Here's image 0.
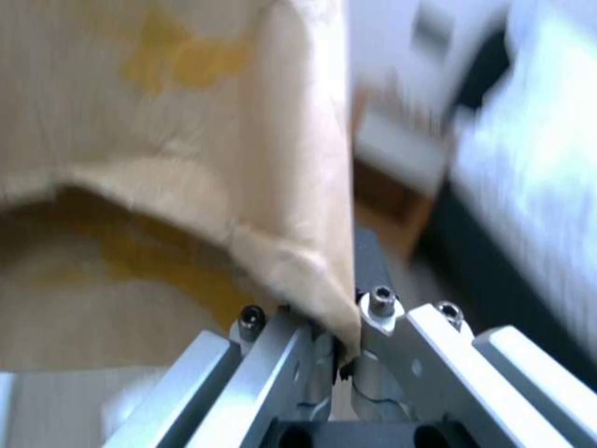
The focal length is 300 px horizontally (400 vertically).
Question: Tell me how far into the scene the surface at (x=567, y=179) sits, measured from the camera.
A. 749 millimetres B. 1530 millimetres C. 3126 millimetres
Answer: A. 749 millimetres

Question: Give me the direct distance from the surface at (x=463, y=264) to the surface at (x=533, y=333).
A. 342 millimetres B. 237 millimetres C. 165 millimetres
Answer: A. 342 millimetres

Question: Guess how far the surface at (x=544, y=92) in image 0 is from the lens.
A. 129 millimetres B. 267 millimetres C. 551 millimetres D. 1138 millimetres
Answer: D. 1138 millimetres

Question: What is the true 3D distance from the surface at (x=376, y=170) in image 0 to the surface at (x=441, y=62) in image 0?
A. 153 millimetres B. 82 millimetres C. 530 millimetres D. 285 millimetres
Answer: C. 530 millimetres

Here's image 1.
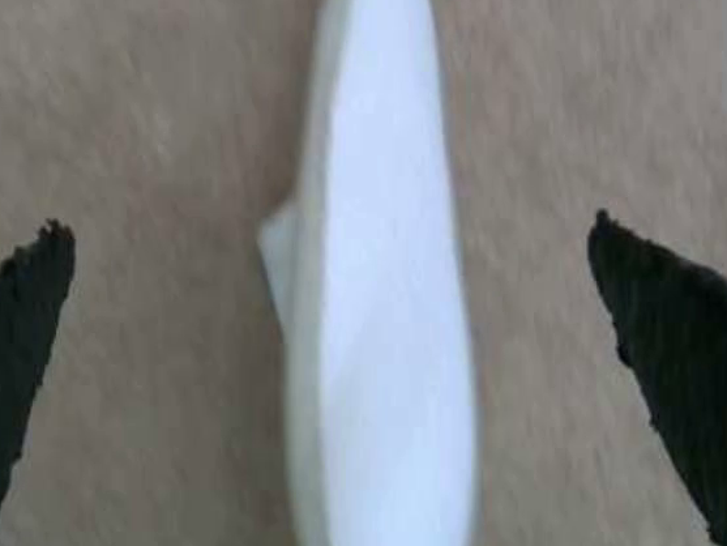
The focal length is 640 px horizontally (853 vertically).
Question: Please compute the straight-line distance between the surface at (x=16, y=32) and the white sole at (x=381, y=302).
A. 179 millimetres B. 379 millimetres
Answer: A. 179 millimetres

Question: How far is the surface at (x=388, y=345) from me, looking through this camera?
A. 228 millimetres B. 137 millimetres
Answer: A. 228 millimetres

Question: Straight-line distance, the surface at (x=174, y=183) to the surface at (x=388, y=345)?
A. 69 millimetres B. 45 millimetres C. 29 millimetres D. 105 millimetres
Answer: D. 105 millimetres

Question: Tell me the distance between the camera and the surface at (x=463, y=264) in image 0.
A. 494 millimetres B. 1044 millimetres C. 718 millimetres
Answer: B. 1044 millimetres

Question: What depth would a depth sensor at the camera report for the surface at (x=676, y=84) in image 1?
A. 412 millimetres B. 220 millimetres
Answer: A. 412 millimetres

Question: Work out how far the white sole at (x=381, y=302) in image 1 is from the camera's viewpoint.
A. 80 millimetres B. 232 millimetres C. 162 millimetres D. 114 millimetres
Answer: B. 232 millimetres

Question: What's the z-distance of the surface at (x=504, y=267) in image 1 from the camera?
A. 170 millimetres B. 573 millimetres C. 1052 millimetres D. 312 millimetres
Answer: D. 312 millimetres

